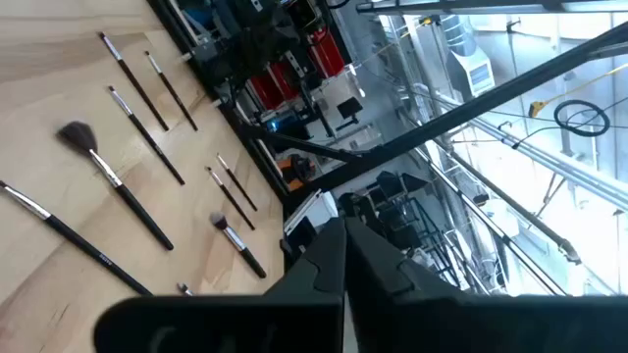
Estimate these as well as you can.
In the approach direction, what's the distance between the fingertips and the slim makeup brush at (x=75, y=133)? Tell me briefly. -> Still 18.1 centimetres.
In the approach direction, what's the distance between the fingertips and the silver ferrule at (x=103, y=167)? Tell me briefly. -> Still 18.5 centimetres.
On which side, left or right, of the fingers is the slim makeup brush at (x=75, y=133)? Tell me briefly. -> Confirmed: left.
Which way should I jog the tool to line it up with the silver ferrule at (x=103, y=167), left or right? Tell me briefly. -> The silver ferrule at (x=103, y=167)? left.
